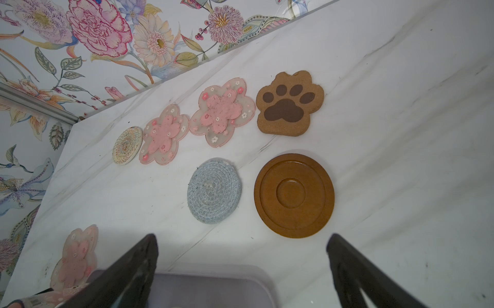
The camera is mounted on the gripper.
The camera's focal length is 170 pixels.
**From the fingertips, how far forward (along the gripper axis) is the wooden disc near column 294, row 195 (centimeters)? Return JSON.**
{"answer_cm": 12}

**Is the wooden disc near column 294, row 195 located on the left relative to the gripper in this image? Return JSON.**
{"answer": false}

